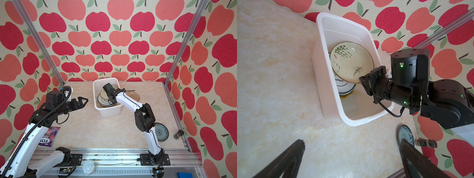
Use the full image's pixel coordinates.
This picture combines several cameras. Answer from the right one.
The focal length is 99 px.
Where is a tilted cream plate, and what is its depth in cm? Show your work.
Location: (350, 61)
Opposite edges: (337, 75), (363, 47)
Apparent span = √((363 - 337)² + (75 - 47)²) = 38 px
Real span ≈ 16.1 cm
Depth = focal length · real span / apparent span = 99 · 16.1 / 38 = 41.9 cm
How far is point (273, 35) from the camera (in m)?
0.378
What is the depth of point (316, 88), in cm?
40.3
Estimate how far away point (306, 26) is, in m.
0.473
